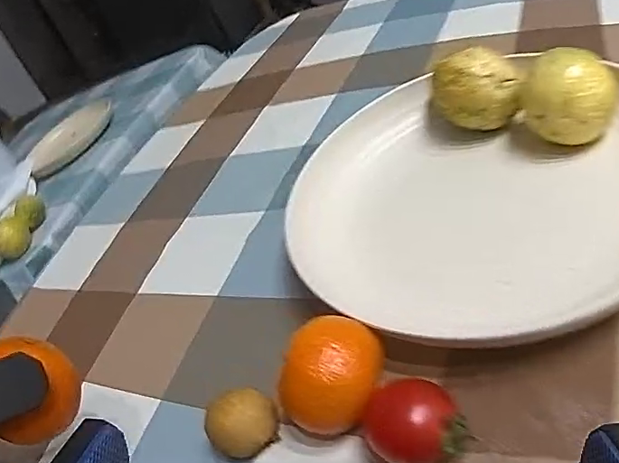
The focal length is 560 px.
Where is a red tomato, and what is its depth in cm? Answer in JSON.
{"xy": [411, 422], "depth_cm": 17.1}
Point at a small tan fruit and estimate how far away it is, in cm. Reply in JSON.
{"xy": [242, 422], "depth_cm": 19.5}
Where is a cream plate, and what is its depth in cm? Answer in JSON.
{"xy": [473, 240], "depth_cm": 24.3}
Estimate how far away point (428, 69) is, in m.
0.377
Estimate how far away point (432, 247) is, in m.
0.248
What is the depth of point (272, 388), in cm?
23.1
